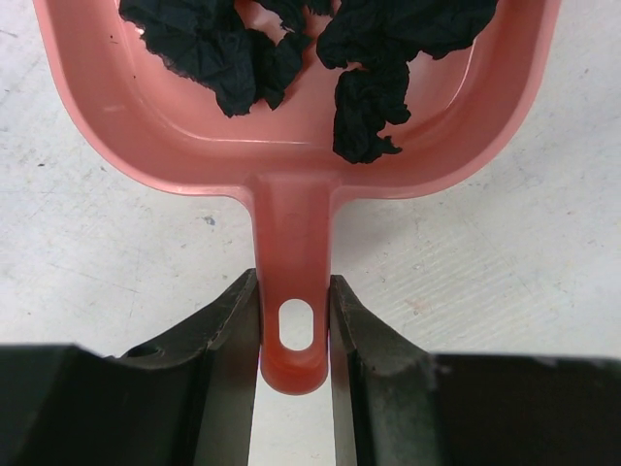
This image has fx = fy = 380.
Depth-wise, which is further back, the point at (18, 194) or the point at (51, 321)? point at (51, 321)
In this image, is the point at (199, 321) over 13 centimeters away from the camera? no
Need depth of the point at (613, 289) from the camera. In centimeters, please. 17.7
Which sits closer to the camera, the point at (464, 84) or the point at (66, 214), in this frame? point at (464, 84)
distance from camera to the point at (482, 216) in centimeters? 16.6
